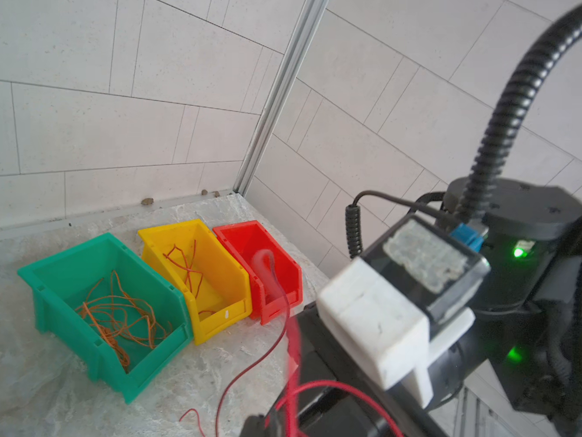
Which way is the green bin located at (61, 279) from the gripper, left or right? left
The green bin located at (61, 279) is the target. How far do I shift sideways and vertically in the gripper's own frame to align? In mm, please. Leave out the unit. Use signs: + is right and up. -259, -98
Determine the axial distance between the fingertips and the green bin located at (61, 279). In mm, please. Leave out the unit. 252
